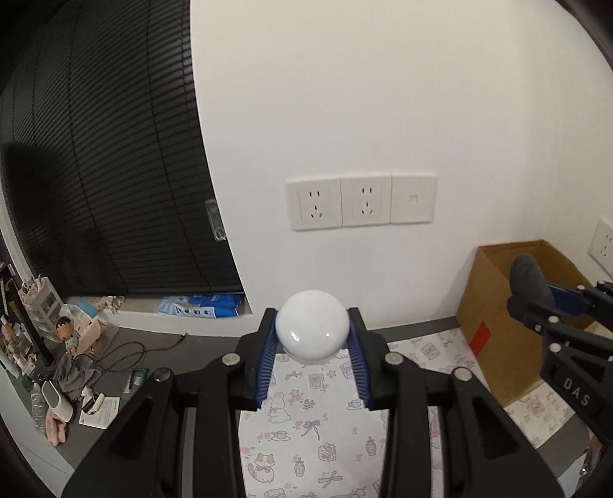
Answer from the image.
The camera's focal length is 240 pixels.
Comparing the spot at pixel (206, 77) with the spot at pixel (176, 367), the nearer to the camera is the spot at pixel (206, 77).
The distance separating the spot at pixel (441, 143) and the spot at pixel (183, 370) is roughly 72 cm.
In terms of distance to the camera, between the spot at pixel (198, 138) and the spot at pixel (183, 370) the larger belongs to the spot at pixel (183, 370).
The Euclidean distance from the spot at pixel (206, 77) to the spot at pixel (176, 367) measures 62 cm.
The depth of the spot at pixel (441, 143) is 31 cm.
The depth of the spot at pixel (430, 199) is 36 cm.
